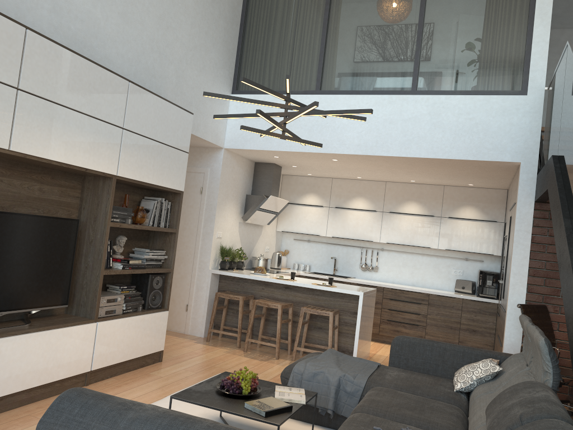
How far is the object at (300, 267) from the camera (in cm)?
827.9
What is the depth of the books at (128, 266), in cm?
444.9
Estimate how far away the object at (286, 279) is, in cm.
610.2
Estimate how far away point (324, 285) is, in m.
5.89
